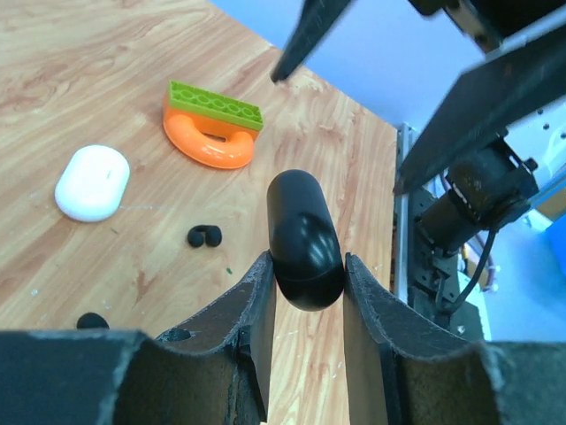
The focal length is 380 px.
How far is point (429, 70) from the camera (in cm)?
66.8
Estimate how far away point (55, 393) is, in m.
0.031
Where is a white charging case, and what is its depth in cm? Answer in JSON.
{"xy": [91, 186], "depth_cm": 25.8}
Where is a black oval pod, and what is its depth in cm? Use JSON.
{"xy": [304, 245], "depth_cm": 12.5}
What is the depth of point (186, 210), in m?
0.319
